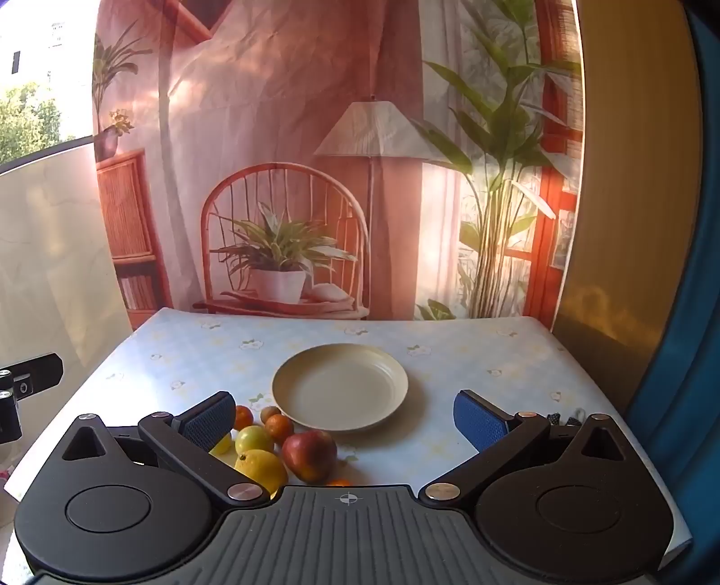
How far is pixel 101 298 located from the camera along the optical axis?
0.958 m

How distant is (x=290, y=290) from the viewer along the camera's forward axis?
0.796 m

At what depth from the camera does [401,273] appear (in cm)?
76.7

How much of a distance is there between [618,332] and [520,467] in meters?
0.861

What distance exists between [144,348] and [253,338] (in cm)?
23.8

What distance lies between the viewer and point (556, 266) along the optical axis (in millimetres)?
705

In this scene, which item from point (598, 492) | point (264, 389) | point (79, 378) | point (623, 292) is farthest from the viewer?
point (79, 378)

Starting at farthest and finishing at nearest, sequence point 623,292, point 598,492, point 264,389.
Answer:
point 623,292 → point 264,389 → point 598,492

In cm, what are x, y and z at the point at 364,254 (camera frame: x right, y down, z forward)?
(4.2, -13.5, 74.6)

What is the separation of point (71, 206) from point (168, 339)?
66.5 centimetres

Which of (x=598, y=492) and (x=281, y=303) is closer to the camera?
(x=598, y=492)

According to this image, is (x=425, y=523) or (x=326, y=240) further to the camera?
(x=326, y=240)

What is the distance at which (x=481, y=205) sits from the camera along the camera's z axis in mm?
668

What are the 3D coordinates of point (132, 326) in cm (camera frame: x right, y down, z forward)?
(-66.7, 3.5, 90.7)

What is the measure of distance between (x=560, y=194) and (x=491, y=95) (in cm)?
27.2

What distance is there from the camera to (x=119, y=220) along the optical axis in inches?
28.95

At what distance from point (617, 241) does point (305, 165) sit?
734 mm

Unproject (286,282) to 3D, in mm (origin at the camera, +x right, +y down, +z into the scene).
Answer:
(-139, -78, 788)

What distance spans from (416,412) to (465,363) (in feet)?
0.501

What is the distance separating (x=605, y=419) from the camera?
7.2cm

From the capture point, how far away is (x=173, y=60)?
1.751 ft

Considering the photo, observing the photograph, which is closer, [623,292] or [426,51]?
[426,51]

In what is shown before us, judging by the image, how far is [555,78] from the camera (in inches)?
19.17
